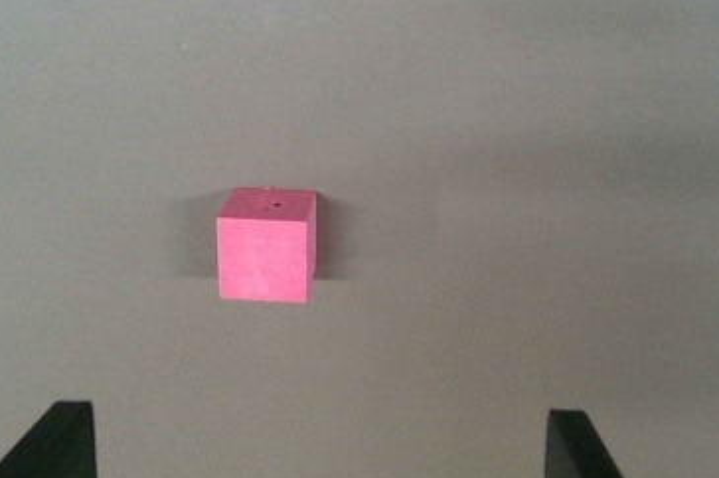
The axial distance from the jaws to the red-pink cube near (265, 222) is 337mm.
From the hand's current position, the red-pink cube near (265, 222) is to the left.
